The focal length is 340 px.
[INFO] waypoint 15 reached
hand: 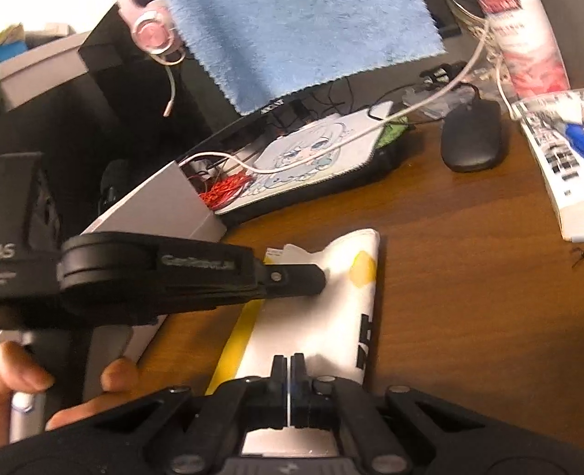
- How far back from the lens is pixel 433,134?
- It's roughly 34.7 cm from the lens.
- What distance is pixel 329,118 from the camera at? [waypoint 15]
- Maybe 48.6 cm.
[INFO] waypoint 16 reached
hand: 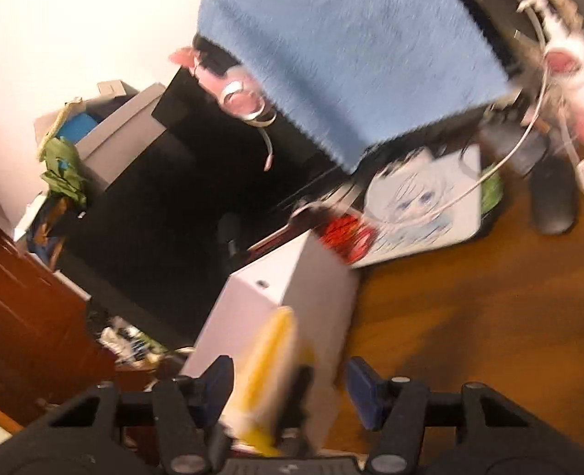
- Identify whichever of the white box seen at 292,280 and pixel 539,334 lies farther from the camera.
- Farther: the white box seen at 292,280
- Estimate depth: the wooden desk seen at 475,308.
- It's about 31.8 cm away.
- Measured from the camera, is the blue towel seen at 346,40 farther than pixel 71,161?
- no
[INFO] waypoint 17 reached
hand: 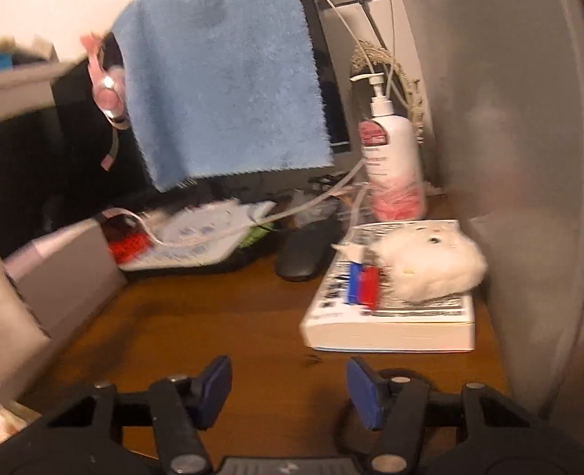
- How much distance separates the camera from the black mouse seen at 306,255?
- The camera is 37.4 cm from the black mouse seen at 306,255.
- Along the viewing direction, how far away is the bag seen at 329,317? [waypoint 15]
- The camera is 18.1 cm from the bag seen at 329,317.
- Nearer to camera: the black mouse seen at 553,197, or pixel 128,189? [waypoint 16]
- That would be the black mouse seen at 553,197.
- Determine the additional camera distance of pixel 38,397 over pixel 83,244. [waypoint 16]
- Approximately 106.0 cm.
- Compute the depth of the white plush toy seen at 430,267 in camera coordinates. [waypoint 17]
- It's roughly 21.7 cm from the lens.
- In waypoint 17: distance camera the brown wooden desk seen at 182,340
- Looks like 31.4 cm.
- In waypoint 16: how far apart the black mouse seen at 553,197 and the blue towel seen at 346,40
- Estimated: 34.2 cm.
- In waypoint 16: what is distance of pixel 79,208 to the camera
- That's 57.7 cm.
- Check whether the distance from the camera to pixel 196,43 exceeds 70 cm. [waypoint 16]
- no
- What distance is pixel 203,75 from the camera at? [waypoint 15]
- 49.7 cm.
